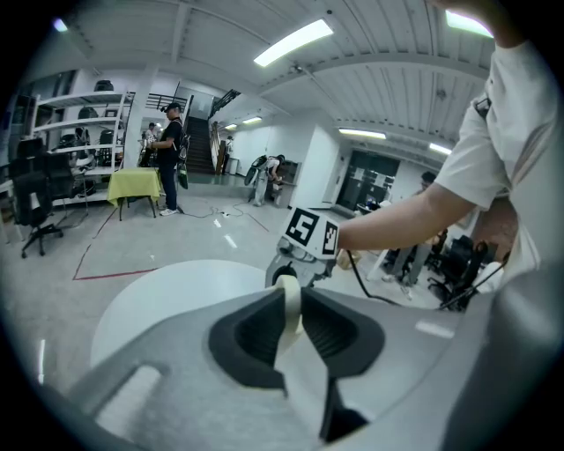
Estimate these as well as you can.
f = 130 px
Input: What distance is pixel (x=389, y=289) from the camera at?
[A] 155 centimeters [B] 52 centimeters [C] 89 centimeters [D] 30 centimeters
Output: [A]
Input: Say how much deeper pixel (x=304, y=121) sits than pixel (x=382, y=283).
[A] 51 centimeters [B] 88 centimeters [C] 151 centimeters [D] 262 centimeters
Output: [C]
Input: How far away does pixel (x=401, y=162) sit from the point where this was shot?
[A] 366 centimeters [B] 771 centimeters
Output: [A]
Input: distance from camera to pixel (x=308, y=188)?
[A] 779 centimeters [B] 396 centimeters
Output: [B]
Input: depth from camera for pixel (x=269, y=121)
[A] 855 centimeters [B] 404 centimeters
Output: [B]
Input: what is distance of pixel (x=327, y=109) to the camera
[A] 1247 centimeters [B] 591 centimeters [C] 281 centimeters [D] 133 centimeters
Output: [C]
